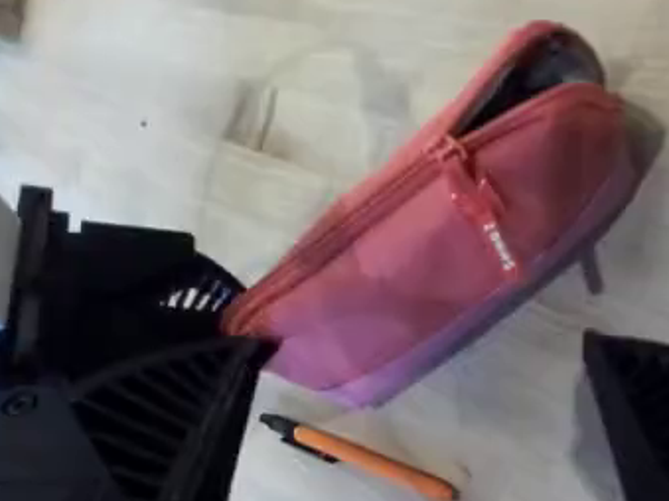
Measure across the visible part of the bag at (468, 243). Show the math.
Physical size ≈ 20.6 cm
Endpoints: (314, 389), (623, 98)
Apparent size = √((623 - 314)² + (389 - 98)²) = 424 px
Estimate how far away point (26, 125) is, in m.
0.694
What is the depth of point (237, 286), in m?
0.371
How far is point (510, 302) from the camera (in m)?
0.364
